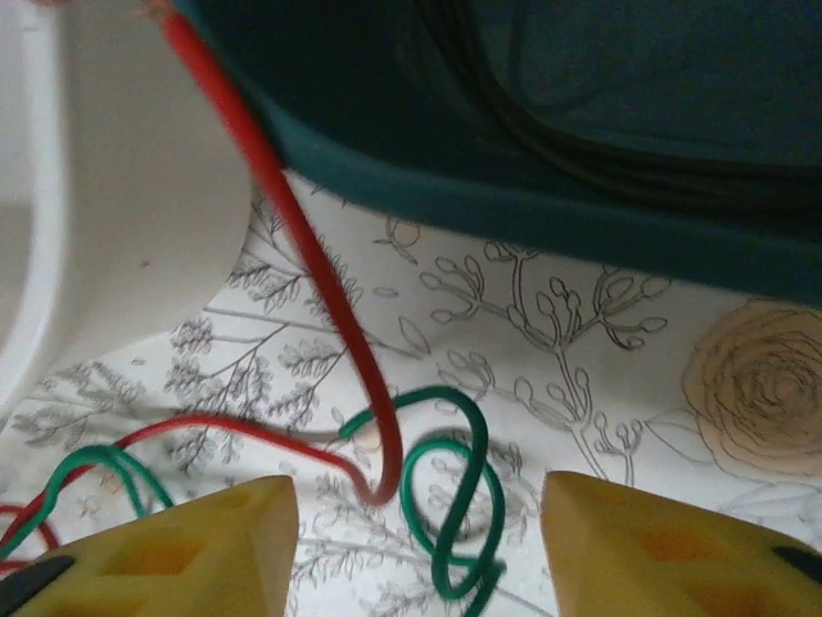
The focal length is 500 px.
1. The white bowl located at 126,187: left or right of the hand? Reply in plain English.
Relative to the gripper, the white bowl is on the left.
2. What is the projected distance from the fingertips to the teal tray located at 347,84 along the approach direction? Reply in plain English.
The approach depth from the fingertips to the teal tray is about 2.1 cm.
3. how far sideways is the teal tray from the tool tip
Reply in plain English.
The left-right offset of the teal tray with respect to the end effector is 1.2 cm left.
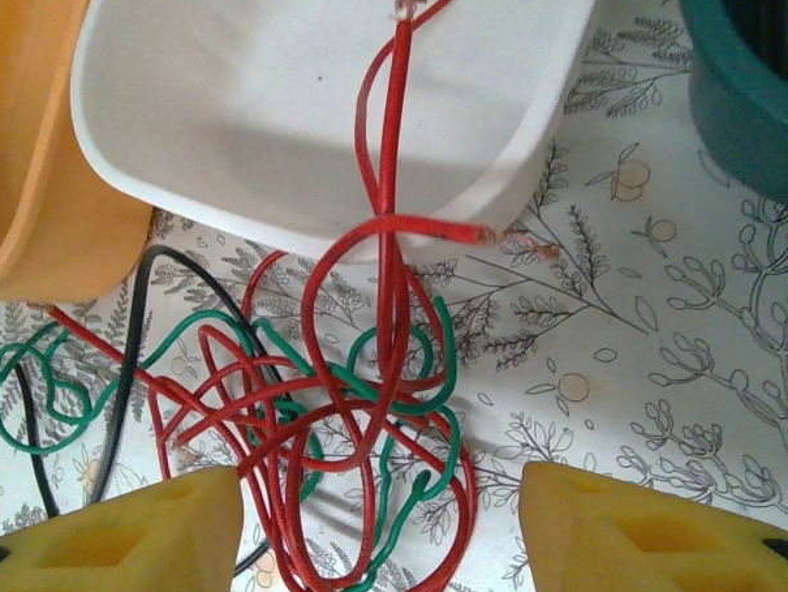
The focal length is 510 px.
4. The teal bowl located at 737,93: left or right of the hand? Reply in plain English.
Relative to the gripper, the teal bowl located at 737,93 is on the right.
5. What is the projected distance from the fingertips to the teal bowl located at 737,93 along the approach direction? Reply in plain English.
The approach depth from the fingertips to the teal bowl located at 737,93 is about 3.2 cm.
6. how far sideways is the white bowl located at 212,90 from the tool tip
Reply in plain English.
The left-right offset of the white bowl located at 212,90 with respect to the end effector is 6.8 cm left.
